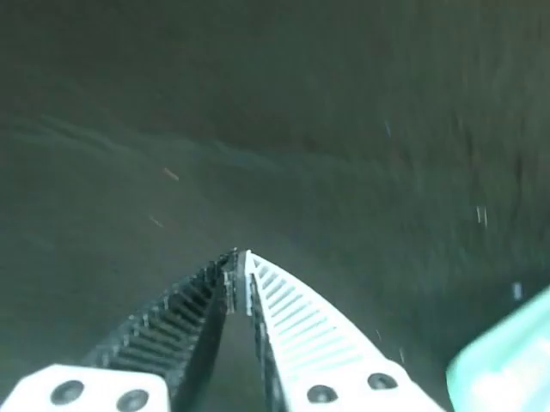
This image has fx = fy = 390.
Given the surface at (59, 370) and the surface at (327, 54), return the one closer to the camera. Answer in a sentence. The closer one is the surface at (59, 370).
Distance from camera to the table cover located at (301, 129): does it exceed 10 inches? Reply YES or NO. NO
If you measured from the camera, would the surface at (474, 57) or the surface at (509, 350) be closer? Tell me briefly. The surface at (474, 57).
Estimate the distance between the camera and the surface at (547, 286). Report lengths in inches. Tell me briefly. 8.5 inches or so.
